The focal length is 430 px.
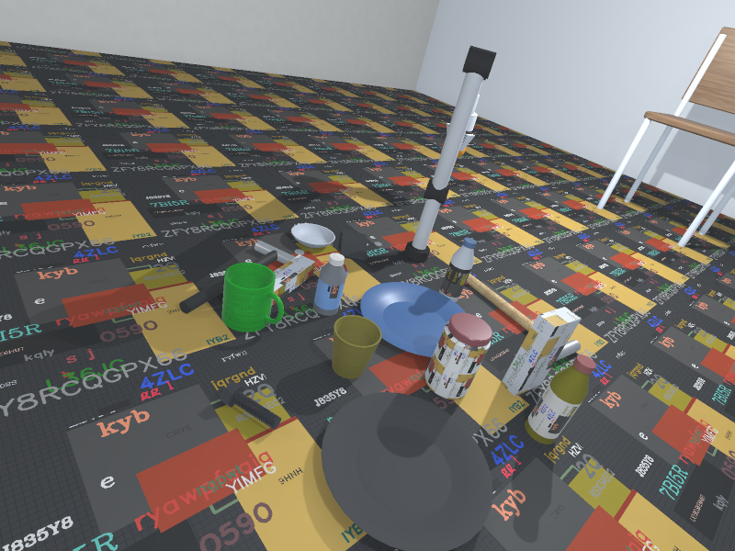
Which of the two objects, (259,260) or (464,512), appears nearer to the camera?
(464,512)

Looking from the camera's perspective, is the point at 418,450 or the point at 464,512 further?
the point at 418,450

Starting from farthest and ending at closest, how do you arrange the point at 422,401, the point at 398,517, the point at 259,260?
the point at 259,260 → the point at 422,401 → the point at 398,517

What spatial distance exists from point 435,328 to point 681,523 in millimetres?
513

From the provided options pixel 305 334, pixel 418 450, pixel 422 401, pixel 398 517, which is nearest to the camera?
pixel 398 517

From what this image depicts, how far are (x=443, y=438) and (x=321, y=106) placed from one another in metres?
2.36

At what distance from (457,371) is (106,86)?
2041 millimetres

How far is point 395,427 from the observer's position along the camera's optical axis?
69.3 centimetres

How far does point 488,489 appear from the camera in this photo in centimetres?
61.4

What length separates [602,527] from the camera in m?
0.63

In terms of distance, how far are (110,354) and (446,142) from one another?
814 millimetres

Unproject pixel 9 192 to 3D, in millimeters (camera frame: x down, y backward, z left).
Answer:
(-197, -1021, 846)

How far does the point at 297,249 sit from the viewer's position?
3.630ft

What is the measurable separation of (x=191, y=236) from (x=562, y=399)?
86.7 centimetres

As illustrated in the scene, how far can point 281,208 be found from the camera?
129.1cm

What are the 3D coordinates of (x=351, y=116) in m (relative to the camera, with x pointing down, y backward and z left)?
(-0.952, -2.581, 0.096)

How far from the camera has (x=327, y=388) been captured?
734mm

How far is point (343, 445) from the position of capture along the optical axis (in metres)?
0.63

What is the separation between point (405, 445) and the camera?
668 millimetres

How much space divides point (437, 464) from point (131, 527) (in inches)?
16.06

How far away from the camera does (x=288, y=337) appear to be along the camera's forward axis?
32.26 inches

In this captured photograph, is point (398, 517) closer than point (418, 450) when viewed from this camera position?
Yes

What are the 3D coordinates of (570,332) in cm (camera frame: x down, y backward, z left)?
(10.5, -79.3, -37.2)
